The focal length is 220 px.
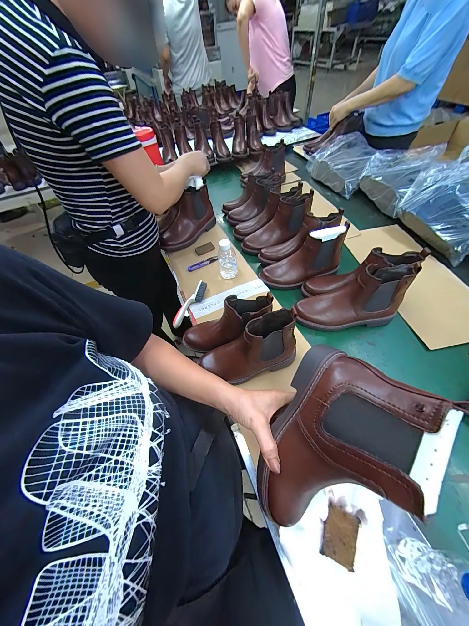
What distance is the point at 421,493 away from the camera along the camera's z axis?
192 mm

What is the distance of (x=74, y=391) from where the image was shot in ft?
0.613

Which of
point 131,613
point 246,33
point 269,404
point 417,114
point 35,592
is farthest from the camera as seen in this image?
point 246,33

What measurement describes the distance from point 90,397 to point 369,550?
481mm

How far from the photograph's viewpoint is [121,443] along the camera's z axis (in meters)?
0.194

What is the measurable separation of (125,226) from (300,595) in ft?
2.804

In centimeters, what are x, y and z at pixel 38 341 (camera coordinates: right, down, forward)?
(-15.9, 2.3, 17.6)

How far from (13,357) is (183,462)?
228 mm

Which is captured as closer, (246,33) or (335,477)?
(335,477)

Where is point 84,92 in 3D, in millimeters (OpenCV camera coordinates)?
(-280, -412, 405)

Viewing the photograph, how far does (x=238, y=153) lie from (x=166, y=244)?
83.1cm

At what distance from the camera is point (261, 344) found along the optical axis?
44.5 cm

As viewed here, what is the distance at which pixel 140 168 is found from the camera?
508mm

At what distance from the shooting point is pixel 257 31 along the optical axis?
151.8cm

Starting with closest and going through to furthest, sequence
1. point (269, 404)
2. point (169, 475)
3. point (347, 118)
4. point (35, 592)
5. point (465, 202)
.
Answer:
1. point (35, 592)
2. point (169, 475)
3. point (269, 404)
4. point (465, 202)
5. point (347, 118)

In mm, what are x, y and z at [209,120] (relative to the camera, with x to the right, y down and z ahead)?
(-148, -1133, 1277)

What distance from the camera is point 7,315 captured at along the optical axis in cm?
16.7

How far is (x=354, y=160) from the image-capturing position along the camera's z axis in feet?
3.428

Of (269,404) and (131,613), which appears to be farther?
(269,404)

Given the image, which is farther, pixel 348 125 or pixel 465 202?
pixel 348 125

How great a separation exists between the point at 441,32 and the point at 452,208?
72.2 centimetres

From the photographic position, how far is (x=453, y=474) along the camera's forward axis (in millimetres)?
426

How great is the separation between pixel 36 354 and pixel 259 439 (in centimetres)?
25.6
